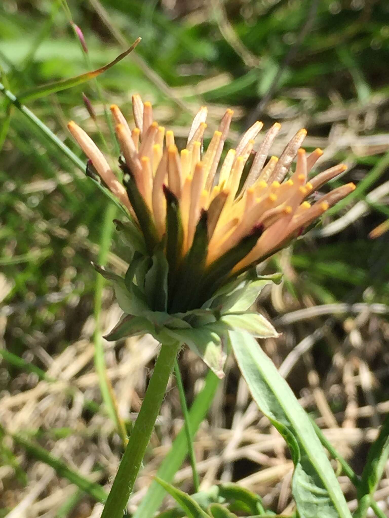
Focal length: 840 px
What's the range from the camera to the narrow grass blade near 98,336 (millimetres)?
98 millimetres.
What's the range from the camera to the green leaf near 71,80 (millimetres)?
83 millimetres.
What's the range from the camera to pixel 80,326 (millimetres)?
130 millimetres.
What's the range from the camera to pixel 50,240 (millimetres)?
130 millimetres.
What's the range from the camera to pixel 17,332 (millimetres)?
125 millimetres.
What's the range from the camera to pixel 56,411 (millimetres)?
122 millimetres.
